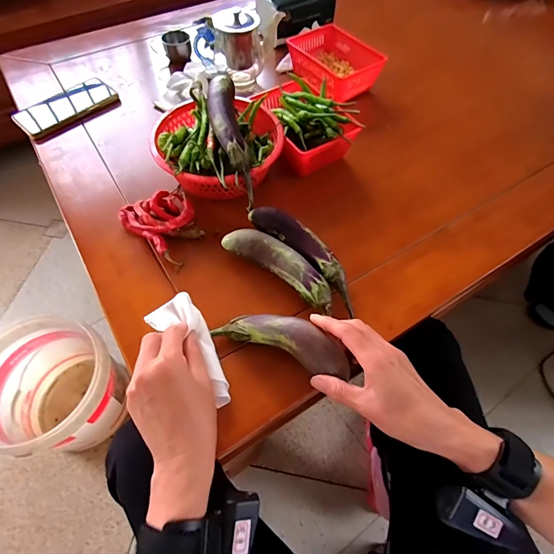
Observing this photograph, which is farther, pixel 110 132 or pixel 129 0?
pixel 129 0

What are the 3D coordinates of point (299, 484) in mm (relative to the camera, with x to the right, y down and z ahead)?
(51, 468, 789)

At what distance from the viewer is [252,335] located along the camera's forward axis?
0.378m

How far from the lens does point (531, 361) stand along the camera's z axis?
0.952 meters

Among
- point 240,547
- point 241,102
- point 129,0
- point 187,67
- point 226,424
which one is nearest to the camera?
point 240,547

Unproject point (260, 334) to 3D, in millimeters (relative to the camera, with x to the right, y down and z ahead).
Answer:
(-18, 61, 374)

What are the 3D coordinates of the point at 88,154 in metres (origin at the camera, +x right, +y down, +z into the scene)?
(-0.303, -0.196, 0.562)

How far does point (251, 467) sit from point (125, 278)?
571 millimetres

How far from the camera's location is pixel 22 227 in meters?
1.199

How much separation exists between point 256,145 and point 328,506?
2.512ft

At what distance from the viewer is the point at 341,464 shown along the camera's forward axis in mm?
824

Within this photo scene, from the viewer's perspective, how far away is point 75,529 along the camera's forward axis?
77.6 centimetres

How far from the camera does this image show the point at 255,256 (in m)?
0.432

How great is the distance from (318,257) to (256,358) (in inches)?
5.55

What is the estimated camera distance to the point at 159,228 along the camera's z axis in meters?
0.456

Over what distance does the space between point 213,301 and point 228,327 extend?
0.199 ft

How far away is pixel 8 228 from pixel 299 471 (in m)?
1.210

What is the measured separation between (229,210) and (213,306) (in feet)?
0.484

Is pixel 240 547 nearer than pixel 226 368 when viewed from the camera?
Yes

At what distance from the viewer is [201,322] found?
1.246 ft

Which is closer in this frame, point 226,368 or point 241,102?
point 226,368

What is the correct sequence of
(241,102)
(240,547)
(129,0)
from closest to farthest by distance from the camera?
1. (240,547)
2. (241,102)
3. (129,0)

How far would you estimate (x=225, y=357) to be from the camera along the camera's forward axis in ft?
1.240
